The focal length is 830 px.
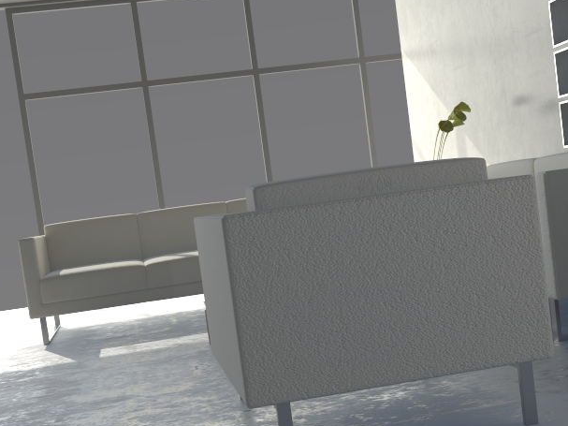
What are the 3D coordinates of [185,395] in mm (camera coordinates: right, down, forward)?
(-333, 618, 2769)

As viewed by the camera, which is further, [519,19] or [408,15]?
[408,15]

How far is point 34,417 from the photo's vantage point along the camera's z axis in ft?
8.95

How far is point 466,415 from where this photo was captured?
6.99 feet

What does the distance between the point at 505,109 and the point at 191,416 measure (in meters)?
3.10

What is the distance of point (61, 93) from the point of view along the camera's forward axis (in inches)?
274

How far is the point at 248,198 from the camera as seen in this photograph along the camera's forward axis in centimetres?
200

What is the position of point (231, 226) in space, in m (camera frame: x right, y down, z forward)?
(-0.12, 0.03, 1.84)

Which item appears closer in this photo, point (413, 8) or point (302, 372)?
point (302, 372)

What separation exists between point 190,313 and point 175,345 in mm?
1204

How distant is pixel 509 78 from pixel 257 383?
342 centimetres

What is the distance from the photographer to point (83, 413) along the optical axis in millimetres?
2692

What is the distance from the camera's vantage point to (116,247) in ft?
16.8

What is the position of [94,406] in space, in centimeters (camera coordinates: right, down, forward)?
(-65, 66, 277)

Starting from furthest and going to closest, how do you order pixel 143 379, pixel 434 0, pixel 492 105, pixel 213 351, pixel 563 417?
pixel 434 0, pixel 492 105, pixel 143 379, pixel 213 351, pixel 563 417

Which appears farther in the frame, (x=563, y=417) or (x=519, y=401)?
(x=519, y=401)

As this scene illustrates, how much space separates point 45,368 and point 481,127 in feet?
9.90

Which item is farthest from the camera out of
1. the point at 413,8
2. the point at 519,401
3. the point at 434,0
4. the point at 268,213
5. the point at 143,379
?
the point at 413,8

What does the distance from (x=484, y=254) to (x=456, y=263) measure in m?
0.07

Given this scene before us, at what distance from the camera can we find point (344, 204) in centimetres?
188

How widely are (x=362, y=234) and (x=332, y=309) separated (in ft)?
0.60

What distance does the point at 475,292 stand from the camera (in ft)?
6.36

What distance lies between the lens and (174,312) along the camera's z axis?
522 centimetres
